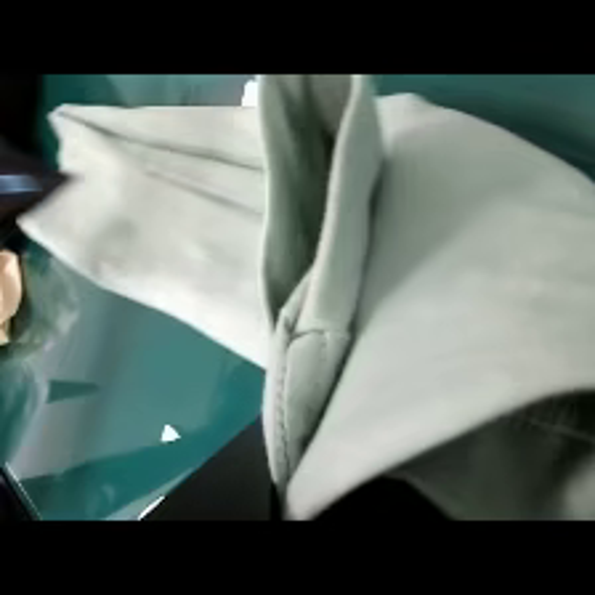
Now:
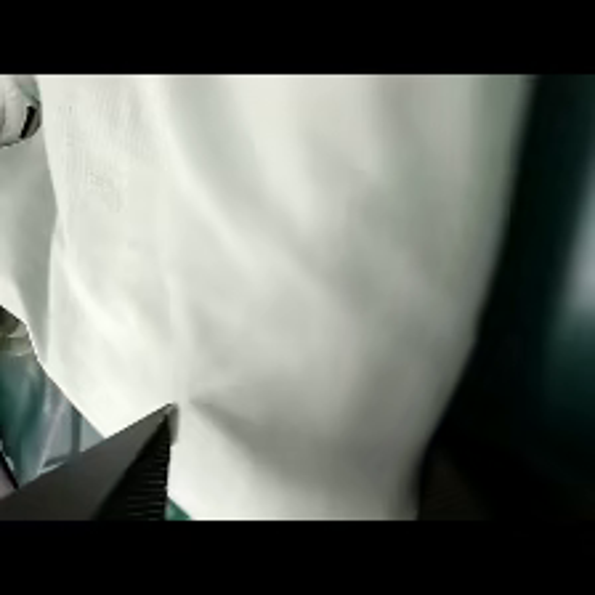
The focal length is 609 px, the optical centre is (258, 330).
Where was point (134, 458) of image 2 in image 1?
on the gripper
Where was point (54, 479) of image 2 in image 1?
on the gripper
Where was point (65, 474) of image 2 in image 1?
on the gripper
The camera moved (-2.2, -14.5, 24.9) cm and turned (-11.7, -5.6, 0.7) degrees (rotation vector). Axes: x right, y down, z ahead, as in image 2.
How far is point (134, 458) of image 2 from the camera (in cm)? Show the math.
Same point in image 1: it moves with the camera, so can't triangulate
Depth: about 13.5 cm
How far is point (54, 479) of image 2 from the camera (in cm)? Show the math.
Same point in image 1: it moves with the camera, so can't triangulate
Depth: about 12.1 cm
